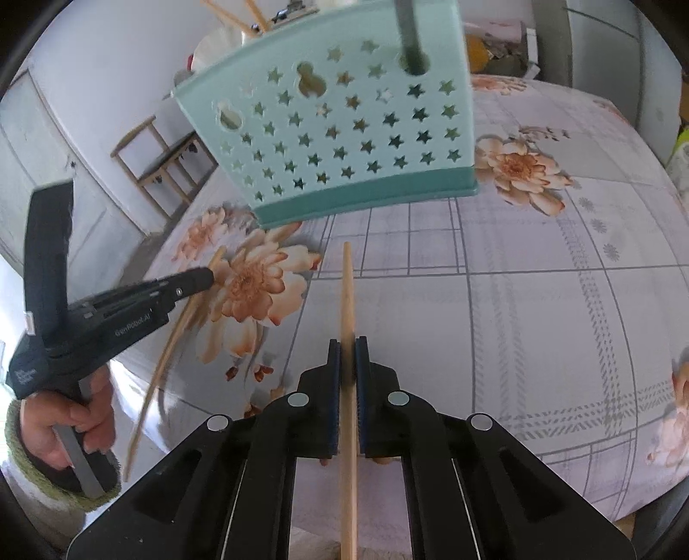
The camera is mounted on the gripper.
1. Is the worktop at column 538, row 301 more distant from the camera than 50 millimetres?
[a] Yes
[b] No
a
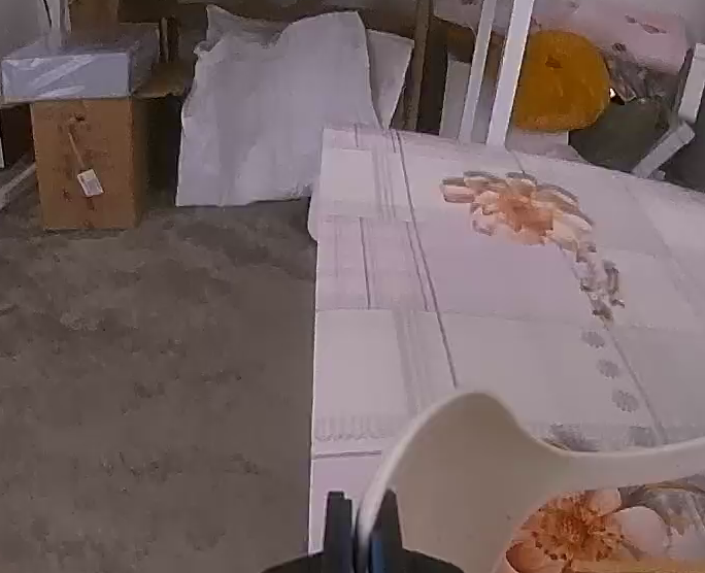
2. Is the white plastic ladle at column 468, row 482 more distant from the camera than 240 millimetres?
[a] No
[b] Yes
a
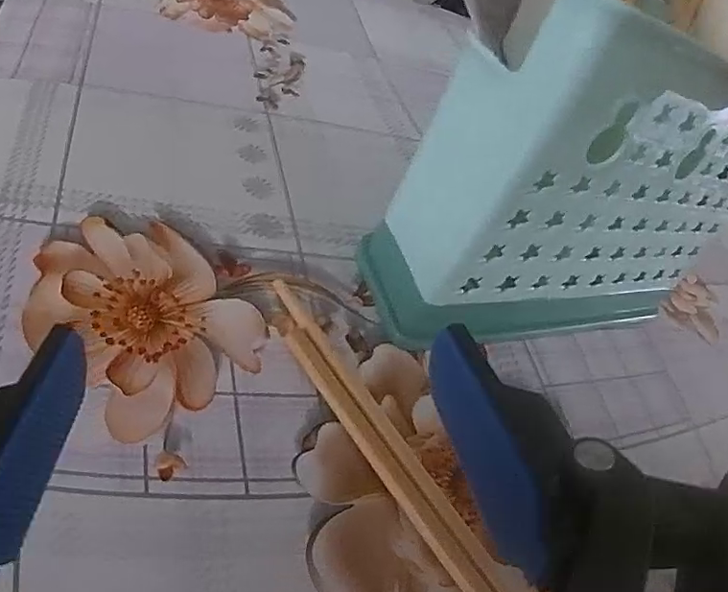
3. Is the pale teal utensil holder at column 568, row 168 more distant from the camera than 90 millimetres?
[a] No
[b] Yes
b
